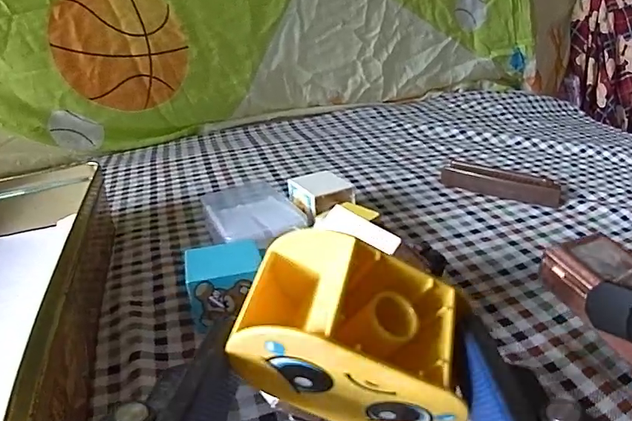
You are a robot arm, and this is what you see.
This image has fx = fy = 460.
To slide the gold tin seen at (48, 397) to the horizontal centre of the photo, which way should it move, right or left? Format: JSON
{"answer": "right"}
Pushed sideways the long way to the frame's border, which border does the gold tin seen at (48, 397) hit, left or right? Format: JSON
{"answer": "right"}
